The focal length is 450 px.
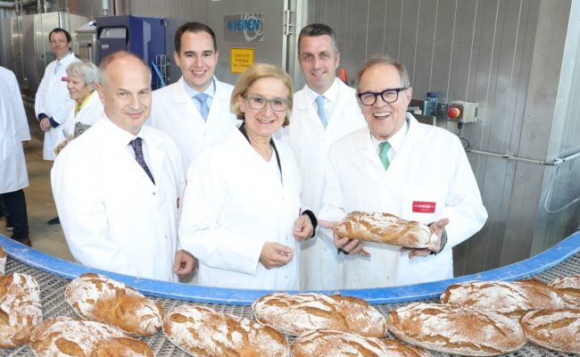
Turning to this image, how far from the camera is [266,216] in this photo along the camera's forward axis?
5.59ft

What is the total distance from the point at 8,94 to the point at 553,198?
4133 mm

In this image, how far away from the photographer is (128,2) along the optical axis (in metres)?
5.54

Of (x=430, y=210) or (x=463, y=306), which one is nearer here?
(x=463, y=306)

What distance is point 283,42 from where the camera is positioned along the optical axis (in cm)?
339

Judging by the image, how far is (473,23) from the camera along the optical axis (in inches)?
96.8

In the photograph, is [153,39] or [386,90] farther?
[153,39]

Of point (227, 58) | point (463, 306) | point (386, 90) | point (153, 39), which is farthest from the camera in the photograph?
point (153, 39)

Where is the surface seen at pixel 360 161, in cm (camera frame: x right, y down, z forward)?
(28, -7, 180)

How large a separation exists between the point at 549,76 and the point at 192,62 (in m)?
1.77

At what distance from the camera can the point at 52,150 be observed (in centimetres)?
457

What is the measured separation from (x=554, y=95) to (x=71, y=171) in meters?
2.22

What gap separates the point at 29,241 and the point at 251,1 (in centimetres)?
281

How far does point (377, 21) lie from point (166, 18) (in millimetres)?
2716

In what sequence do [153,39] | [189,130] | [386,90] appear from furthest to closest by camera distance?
[153,39] > [189,130] > [386,90]

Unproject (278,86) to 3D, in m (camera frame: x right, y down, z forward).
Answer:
(-0.04, -0.34, 1.67)

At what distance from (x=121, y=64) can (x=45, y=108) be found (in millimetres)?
3779

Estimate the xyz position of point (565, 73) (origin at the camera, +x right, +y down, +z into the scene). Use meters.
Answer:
(1.38, -0.52, 2.27)

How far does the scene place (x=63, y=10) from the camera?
7.14 meters

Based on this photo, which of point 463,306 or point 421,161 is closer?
point 463,306

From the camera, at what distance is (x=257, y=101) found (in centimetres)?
166

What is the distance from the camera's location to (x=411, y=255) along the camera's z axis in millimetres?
1538

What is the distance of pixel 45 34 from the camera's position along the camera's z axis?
6910 mm
